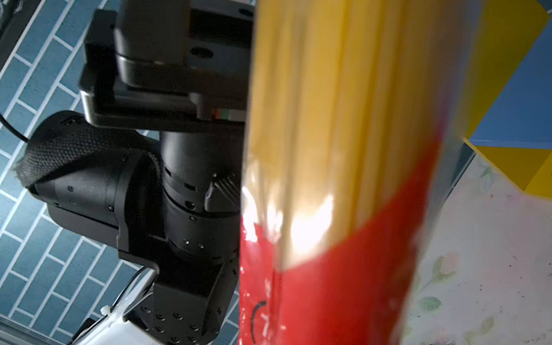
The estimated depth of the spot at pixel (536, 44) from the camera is 429 millimeters.
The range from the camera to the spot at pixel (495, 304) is 405 millimeters.
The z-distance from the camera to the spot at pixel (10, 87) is 607 millimeters.
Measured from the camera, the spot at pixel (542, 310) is 348 millimeters away.
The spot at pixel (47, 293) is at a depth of 646 millimeters.
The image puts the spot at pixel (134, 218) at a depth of 198 millimeters.
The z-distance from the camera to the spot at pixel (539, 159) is 452 millimeters.
